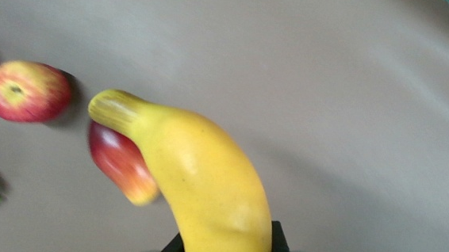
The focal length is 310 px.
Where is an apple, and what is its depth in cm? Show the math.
Pixel: (32, 90)
Edges: (33, 63), (33, 121)
Size in the image = 121 - 63 = 58 px
Actual size ≈ 6.5 cm
Depth = focal length × actual size / size in the image = 310 × 6.5 / 58 = 34.7 cm
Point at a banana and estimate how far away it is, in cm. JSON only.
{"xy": [209, 183], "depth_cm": 12.5}
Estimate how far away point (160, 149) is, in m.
0.130
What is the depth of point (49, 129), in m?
0.395
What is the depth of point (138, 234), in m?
0.414
